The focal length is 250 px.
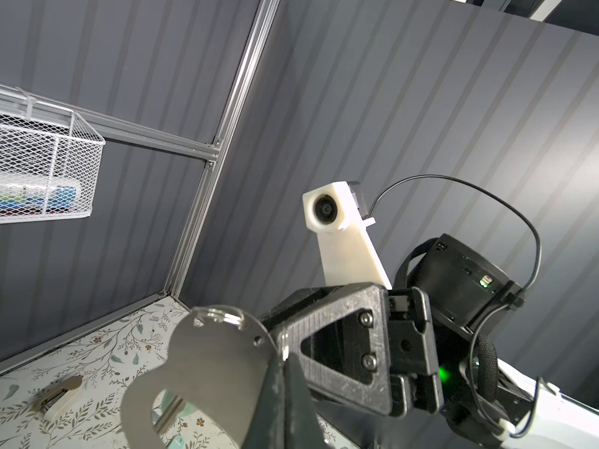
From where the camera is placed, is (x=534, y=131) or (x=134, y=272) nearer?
(x=534, y=131)

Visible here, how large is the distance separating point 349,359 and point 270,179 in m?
0.590

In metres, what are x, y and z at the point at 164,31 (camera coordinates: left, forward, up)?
(0.252, 0.453, 0.336)

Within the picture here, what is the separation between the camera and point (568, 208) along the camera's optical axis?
20.41 inches

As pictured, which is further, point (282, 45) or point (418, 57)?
point (282, 45)

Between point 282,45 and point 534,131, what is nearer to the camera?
point 534,131

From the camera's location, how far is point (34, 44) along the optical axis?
310 mm

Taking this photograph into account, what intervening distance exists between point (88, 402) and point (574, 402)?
2.318ft

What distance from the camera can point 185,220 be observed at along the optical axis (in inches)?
29.87

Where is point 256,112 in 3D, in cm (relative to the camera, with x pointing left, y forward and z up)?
(12.1, 69.0, 28.9)

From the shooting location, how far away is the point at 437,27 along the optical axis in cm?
54.6

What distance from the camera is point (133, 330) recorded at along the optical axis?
617mm

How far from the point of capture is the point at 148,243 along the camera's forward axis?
0.659 metres

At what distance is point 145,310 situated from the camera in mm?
688

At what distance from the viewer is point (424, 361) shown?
0.152 meters

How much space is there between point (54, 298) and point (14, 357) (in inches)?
4.42

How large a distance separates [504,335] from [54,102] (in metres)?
0.914
